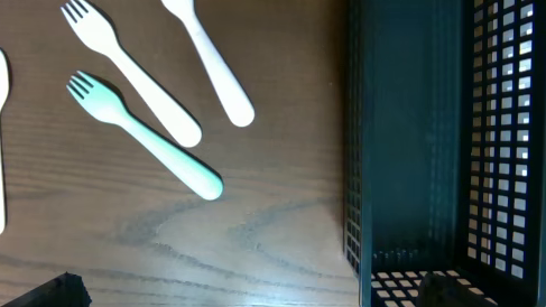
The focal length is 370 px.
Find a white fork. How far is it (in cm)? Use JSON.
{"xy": [92, 27], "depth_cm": 30.0}
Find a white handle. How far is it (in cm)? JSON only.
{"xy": [176, 120], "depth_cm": 30.9}
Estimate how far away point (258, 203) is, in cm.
31.9
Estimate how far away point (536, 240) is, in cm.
24.3
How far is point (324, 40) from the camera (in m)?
0.31
